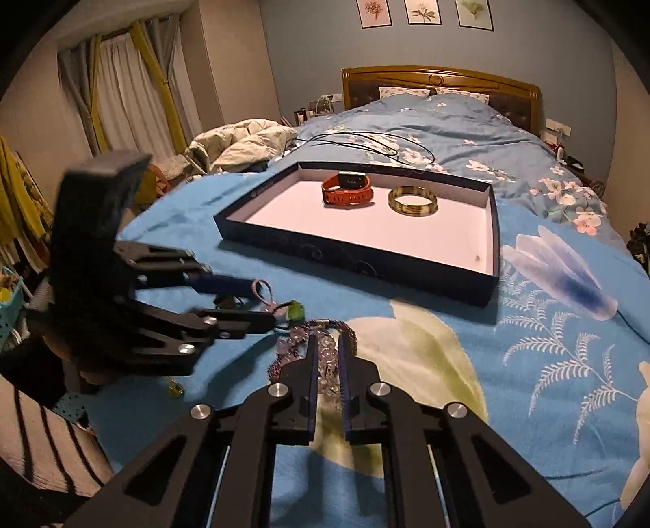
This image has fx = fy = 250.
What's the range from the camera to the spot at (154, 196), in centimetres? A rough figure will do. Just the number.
162
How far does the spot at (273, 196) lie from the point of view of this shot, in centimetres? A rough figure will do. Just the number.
35
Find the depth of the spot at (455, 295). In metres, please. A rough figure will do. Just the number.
0.17
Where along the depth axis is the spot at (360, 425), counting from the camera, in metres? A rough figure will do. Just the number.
0.07
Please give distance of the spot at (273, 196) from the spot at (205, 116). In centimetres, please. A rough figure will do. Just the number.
268
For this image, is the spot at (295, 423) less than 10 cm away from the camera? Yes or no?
Yes
